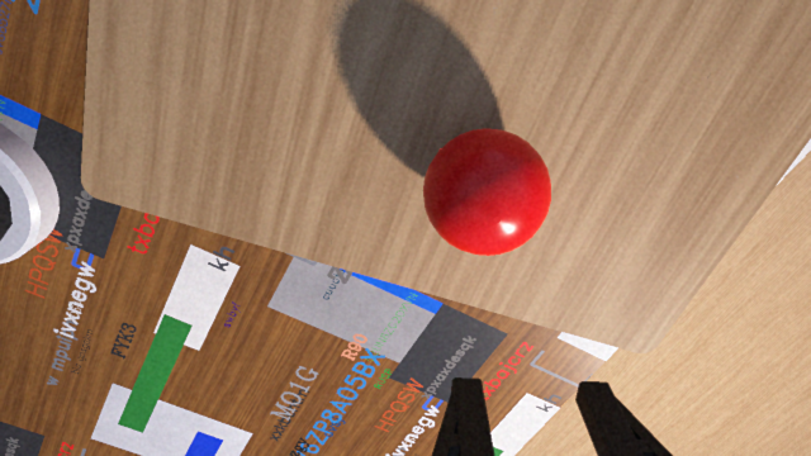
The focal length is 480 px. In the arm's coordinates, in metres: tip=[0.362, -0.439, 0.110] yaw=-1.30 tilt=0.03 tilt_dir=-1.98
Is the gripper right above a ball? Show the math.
Ball: at (487, 191)
Where the gripper would land: (471, 206)
Offset right in the image ≈ 0.006 m
Offset up in the image ≈ 0.008 m
Image right, in the arm's axes = (cos(yaw), sin(yaw)) = (cos(-1.30), sin(-1.30)) = (0.267, -0.964)
Image up, in the arm's axes = (-sin(yaw), cos(yaw)) = (0.964, 0.267)
Move = offset right × image right + offset up × image up = 0.006 × (0.267, -0.964) + 0.008 × (0.964, 0.267) = (0.009, -0.004) m
Target = tip + move = (0.362, -0.439) + (0.009, -0.004) = (0.371, -0.443) m
Distance to move = √(0.009² + (-0.004)²) = 0.010 m
Lined up (within 0.02 m)? 0.010 < 0.02, so yes
